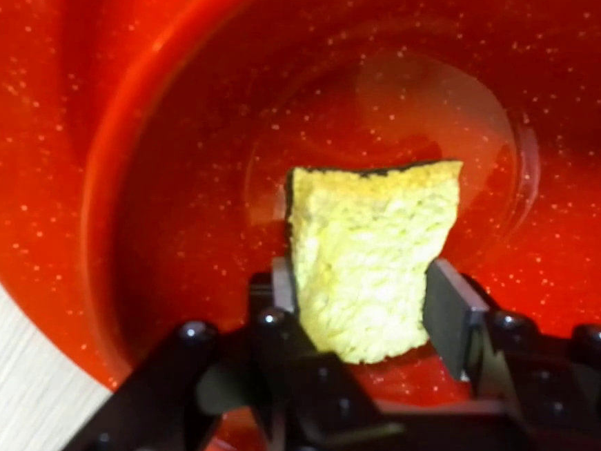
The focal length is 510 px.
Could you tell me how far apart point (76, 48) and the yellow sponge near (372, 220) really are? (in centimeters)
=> Around 10.0 centimeters.
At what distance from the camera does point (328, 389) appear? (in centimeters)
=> 9.5 centimeters, roughly.
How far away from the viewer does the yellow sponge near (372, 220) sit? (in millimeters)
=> It's about 157 millimeters away.
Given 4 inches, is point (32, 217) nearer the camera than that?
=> No.
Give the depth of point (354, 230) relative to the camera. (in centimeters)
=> About 15.7 centimeters.
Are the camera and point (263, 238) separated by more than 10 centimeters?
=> Yes.
